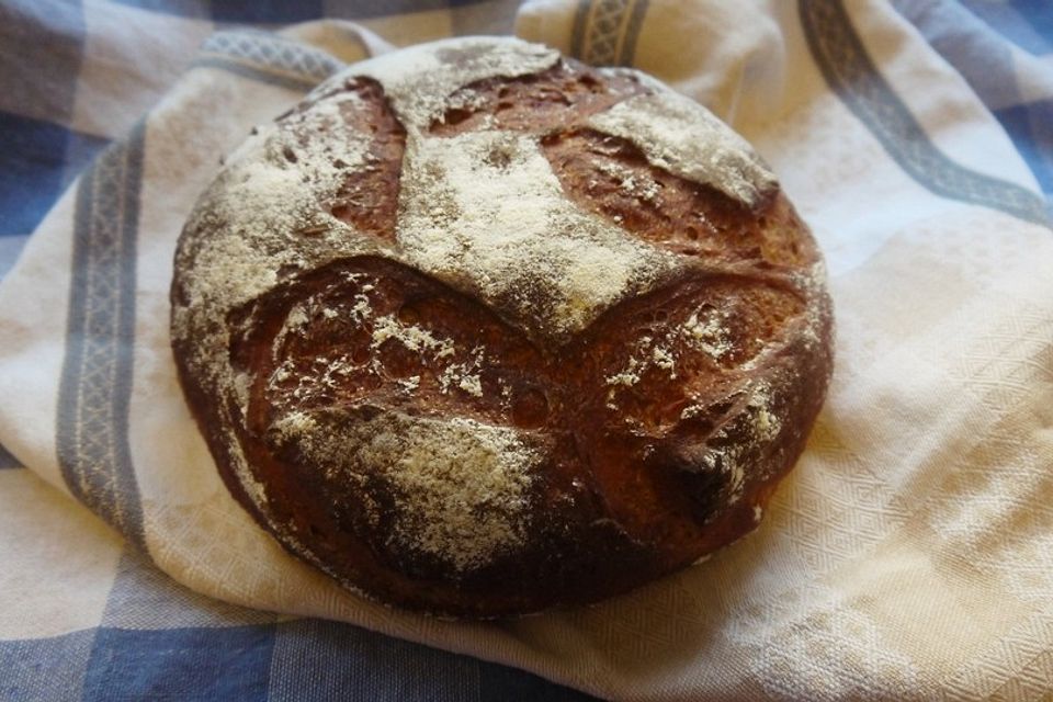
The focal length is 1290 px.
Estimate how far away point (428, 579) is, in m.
0.430
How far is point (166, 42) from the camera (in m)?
0.610
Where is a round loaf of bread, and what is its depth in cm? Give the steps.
Position in the image: (500, 328)
Opposite edges: (177, 306), (829, 355)
Size in the image = √((829 − 177)² + (355 − 306)²) = 654 px
Actual size ≈ 22.0 cm
Distance from the camera = focal length × actual size / size in the image = 1290 × 22.0 / 654 = 43.4 cm
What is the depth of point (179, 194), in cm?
55.8
